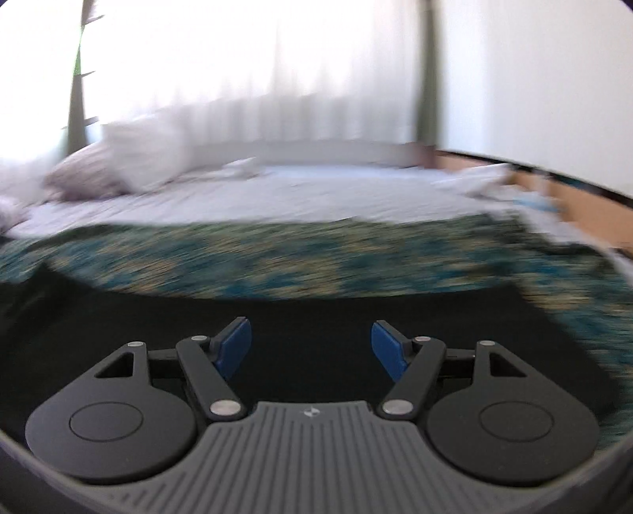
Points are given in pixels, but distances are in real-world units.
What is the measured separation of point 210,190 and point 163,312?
2.539 feet

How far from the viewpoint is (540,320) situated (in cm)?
24.8

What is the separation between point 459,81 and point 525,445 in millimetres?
1644

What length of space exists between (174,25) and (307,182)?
1.432 m

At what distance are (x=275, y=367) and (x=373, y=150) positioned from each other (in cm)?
164.4

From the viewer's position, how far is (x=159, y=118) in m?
1.337

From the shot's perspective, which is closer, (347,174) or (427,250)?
(427,250)

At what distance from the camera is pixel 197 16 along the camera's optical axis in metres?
1.262

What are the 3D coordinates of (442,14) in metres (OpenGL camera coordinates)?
(0.747, 1.380, -1.170)

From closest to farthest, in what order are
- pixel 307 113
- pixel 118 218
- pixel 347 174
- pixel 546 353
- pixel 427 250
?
1. pixel 546 353
2. pixel 427 250
3. pixel 118 218
4. pixel 347 174
5. pixel 307 113

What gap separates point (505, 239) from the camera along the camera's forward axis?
1.567 ft

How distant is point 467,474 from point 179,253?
48.5 cm

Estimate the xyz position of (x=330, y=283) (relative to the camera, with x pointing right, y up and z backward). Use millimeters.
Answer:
(21, -40, -367)

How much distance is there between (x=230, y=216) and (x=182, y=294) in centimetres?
34.7

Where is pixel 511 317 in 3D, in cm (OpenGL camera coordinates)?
(21.7, -7.2, -26.5)

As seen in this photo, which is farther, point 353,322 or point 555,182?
point 555,182

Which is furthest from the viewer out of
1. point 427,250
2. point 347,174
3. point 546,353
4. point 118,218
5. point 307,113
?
point 307,113

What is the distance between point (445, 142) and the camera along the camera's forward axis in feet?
4.801

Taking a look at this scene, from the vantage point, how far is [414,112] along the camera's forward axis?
158.2cm

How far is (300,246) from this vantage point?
0.486 m

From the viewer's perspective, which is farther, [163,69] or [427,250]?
[163,69]

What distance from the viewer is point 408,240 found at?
50.5cm

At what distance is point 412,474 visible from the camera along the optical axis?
0.037 m
